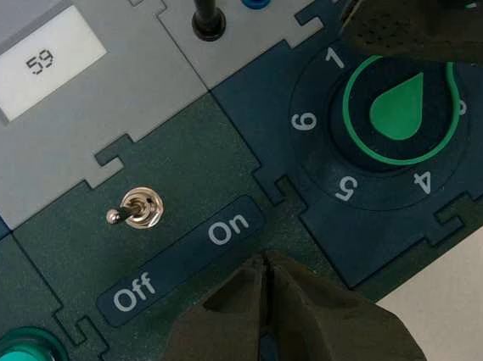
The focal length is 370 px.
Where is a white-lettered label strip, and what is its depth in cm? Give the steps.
Pixel: (177, 258)
Edge pixels: (102, 315), (257, 207)
Apparent size = √((257 − 102)² + (315 − 207)²) = 189 px
True size ≈ 7.7 cm
Distance from the camera = focal length × true size ÷ apparent size = 370 × 7.7 ÷ 189 = 15.1 cm
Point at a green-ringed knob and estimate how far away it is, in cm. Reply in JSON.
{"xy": [399, 108], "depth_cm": 12.8}
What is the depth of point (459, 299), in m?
0.230
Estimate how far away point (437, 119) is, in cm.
12.9
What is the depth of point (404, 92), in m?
0.128
